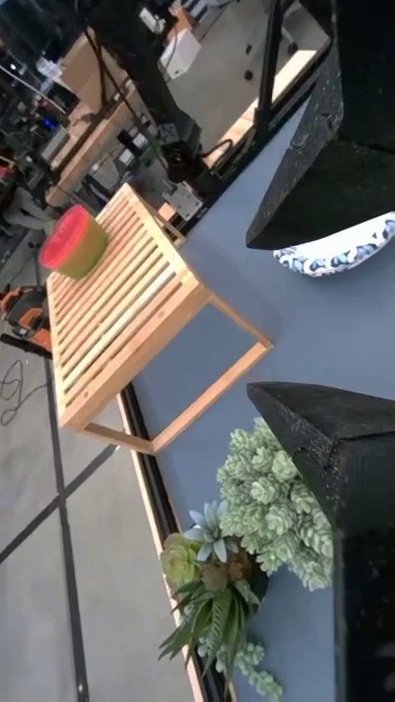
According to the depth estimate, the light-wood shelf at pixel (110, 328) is 49.4 cm from the camera.
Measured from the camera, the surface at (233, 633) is 30.2 cm away.
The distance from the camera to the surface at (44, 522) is 226.6 cm.
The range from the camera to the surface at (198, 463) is 51.3 cm.
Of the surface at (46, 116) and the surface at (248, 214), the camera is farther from the surface at (46, 116).
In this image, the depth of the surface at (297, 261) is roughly 48.1 cm.
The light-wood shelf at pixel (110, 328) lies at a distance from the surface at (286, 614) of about 38.9 cm.
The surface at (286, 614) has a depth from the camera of 35.0 cm.
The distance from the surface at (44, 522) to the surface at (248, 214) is 236.4 cm.
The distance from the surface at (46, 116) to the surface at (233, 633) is 356.8 cm.
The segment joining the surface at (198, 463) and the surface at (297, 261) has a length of 31.6 cm.
